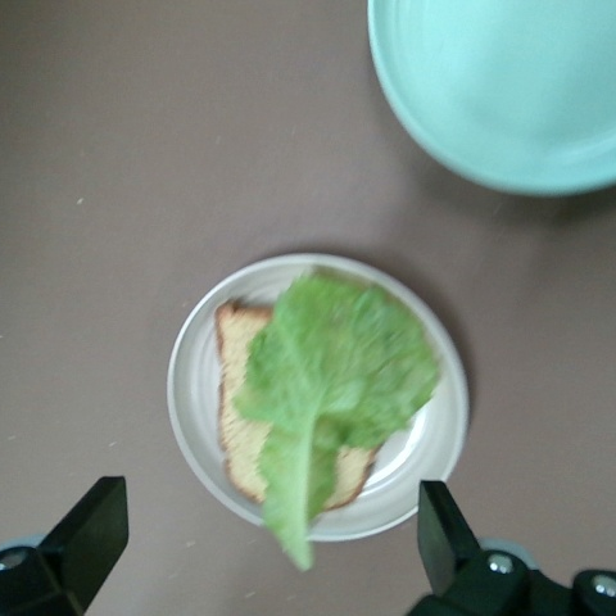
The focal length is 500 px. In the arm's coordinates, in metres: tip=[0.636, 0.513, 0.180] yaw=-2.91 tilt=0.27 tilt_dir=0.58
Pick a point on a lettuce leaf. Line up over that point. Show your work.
Lettuce leaf: at (343, 368)
Spot straight below the gripper: (349, 361)
Offset right in the image ≈ -0.003 m
Offset up in the image ≈ -0.004 m
Image right, in the arm's axes = (cos(yaw), sin(yaw)) = (cos(-2.91), sin(-2.91)) = (-0.973, -0.230)
Image up, in the arm's axes = (-sin(yaw), cos(yaw)) = (0.230, -0.973)
Move = offset right × image right + offset up × image up = -0.003 × (-0.973, -0.230) + (-0.004) × (0.230, -0.973) = (0.002, 0.005) m
Goal = tip + move = (0.636, 0.513) + (0.002, 0.005) = (0.638, 0.518) m
Distance to move = √(0.002² + 0.005²) = 0.005 m
Lined up before moving (within 0.02 m)? 0.005 < 0.02, so yes
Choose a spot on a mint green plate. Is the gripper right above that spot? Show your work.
Mint green plate: at (537, 96)
Spot straight below the gripper: (349, 361)
Offset right in the image ≈ 0.101 m
Offset up in the image ≈ 0.152 m
Image right, in the arm's axes = (cos(yaw), sin(yaw)) = (cos(-2.91), sin(-2.91)) = (-0.973, -0.230)
Image up, in the arm's axes = (-sin(yaw), cos(yaw)) = (0.230, -0.973)
Move = offset right × image right + offset up × image up = 0.101 × (-0.973, -0.230) + 0.152 × (0.230, -0.973) = (-0.063, -0.171) m
Goal = tip + move = (0.636, 0.513) + (-0.063, -0.171) = (0.573, 0.342) m
Distance to move = √((-0.063)² + (-0.171)²) = 0.182 m
Lined up (within 0.02 m)? 0.182 ≥ 0.02, so no
